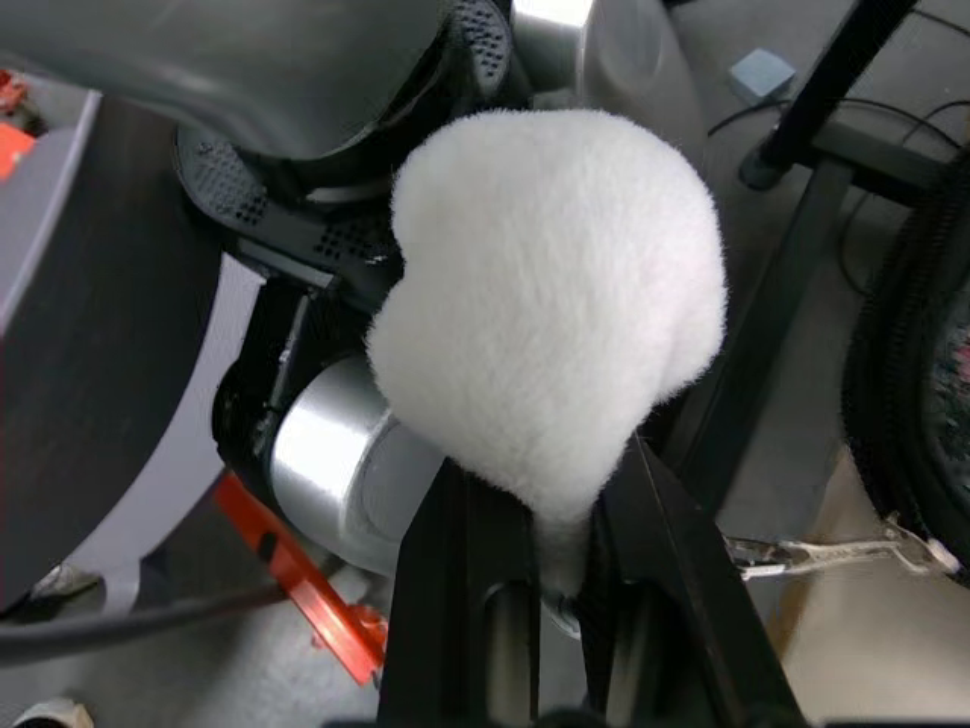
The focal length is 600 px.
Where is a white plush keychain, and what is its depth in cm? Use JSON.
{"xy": [546, 305], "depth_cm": 5.9}
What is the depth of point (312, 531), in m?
0.248
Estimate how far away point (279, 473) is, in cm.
24.4
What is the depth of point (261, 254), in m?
0.230
